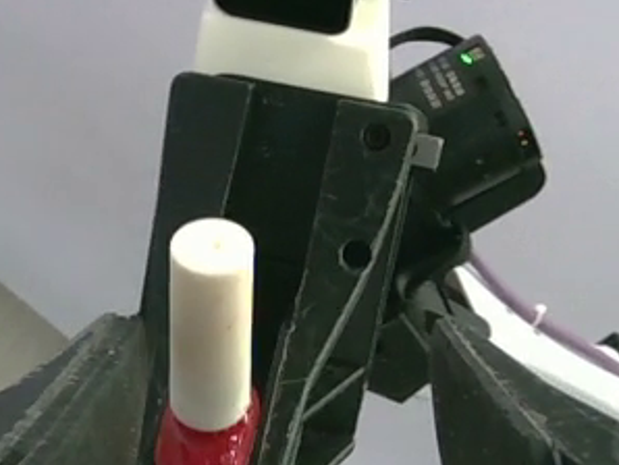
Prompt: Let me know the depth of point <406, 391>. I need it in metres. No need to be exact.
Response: 0.36 m

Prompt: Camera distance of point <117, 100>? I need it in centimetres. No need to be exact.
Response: 77 cm

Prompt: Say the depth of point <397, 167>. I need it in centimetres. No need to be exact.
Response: 22 cm

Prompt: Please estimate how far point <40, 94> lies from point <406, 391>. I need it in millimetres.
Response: 546 mm

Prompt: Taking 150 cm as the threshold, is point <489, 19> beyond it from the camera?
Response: no

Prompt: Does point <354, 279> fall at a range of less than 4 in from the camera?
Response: no

